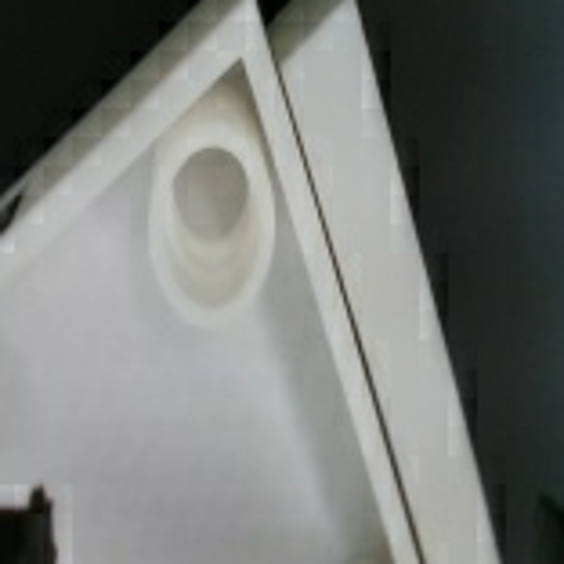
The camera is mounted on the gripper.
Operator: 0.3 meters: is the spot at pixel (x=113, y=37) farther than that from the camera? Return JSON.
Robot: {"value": false}
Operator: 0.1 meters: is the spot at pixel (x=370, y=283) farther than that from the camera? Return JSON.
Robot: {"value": true}
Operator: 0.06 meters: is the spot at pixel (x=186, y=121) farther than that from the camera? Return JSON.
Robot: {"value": true}
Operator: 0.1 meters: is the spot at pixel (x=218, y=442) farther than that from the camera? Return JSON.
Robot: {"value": true}
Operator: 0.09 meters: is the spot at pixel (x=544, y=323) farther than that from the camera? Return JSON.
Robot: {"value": true}
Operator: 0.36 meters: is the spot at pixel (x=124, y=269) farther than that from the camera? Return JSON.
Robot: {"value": false}
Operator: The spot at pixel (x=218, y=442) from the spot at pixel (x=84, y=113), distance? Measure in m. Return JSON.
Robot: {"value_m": 0.075}
